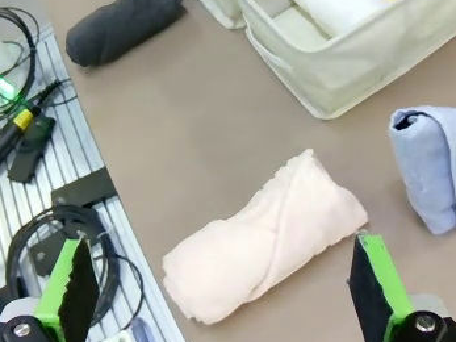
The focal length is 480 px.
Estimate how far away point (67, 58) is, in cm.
84.1
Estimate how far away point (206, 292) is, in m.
0.460
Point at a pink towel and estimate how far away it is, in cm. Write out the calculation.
Position in the image: (301, 213)
Edge pixels: (178, 304), (337, 185)
Apparent size = √((337 − 178)² + (304 − 185)²) = 199 px
Physical size ≈ 20.8 cm
Distance from the camera = focal length × physical size / apparent size = 480 × 20.8 / 199 = 50.2 cm
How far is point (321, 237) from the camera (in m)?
0.483
